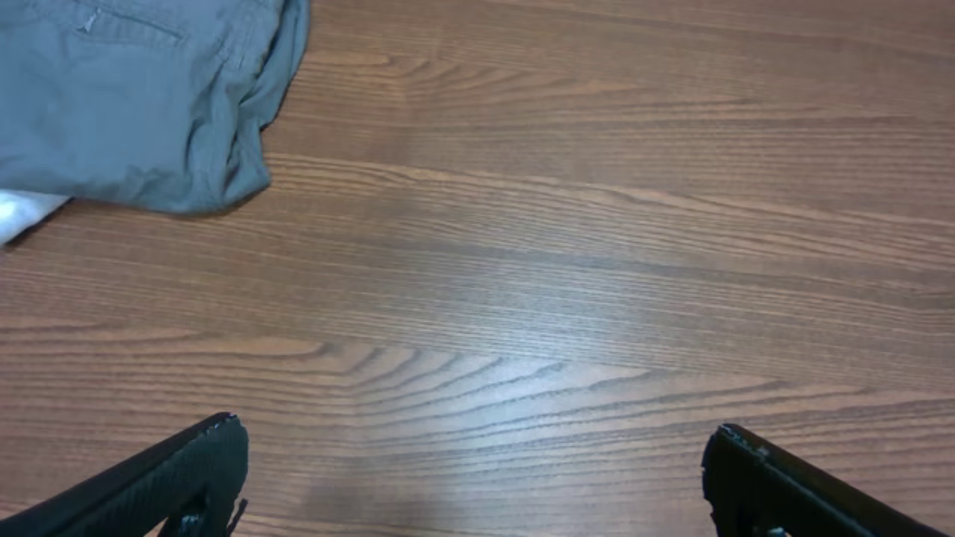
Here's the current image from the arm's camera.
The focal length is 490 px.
Query: Is the shorts at pixel [143, 81] inside 0.3 m of the manipulator's finger tips? True or false?
Result: false
